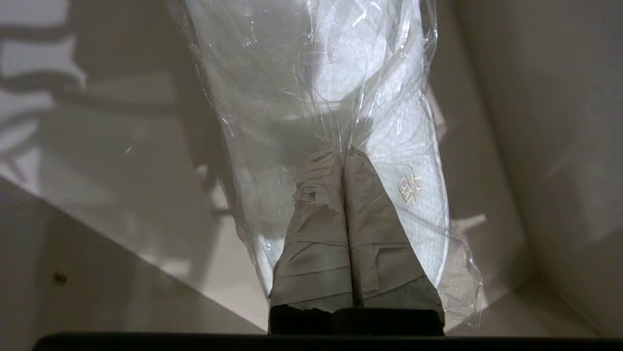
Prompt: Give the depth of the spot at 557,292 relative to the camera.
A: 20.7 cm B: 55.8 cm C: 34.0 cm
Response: C: 34.0 cm

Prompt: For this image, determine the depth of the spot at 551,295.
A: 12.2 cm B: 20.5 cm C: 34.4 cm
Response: C: 34.4 cm

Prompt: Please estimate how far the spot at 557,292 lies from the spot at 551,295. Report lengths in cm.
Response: 0.7 cm.

